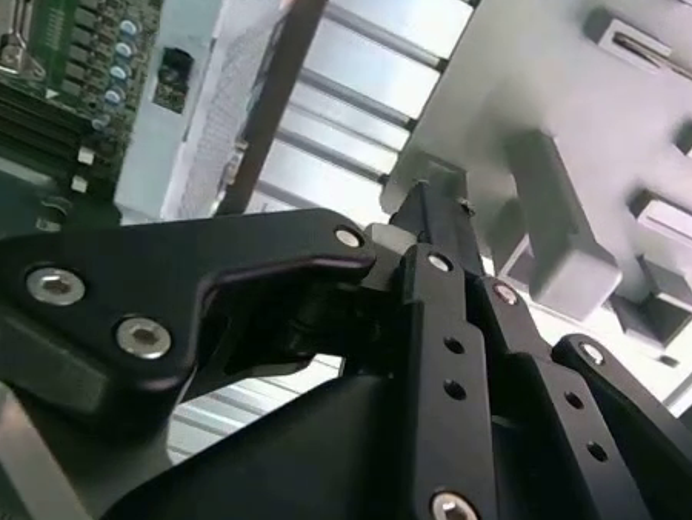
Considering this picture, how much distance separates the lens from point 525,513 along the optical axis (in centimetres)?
7.9

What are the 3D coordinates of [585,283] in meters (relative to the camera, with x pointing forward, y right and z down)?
(0.238, 0.096, 0.010)

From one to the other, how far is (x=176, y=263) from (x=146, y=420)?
0.02 metres

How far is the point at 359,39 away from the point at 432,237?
0.23 meters

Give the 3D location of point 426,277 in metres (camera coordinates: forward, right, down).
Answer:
(0.115, 0.015, 0.003)

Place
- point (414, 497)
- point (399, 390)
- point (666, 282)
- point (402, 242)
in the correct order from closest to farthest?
point (414, 497), point (399, 390), point (402, 242), point (666, 282)

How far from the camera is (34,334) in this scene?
70 mm

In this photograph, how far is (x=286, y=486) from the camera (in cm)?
6.9

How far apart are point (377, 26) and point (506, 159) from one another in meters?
0.11

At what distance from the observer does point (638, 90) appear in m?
0.33

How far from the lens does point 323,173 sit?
15.15 inches

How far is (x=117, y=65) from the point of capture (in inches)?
13.42

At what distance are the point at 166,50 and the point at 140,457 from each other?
0.14 meters

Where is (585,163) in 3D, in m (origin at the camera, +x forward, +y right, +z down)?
(0.353, 0.143, -0.057)

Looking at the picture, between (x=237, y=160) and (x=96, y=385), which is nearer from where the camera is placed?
(x=96, y=385)

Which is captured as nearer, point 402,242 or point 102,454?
point 102,454

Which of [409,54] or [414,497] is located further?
[409,54]

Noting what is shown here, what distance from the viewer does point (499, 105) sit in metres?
0.34

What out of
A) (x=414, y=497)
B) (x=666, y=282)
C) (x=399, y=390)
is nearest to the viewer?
(x=414, y=497)

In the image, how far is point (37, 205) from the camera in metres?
0.37

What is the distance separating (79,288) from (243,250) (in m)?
0.03

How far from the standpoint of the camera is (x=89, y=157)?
1.173ft

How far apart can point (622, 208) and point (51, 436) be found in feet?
1.19
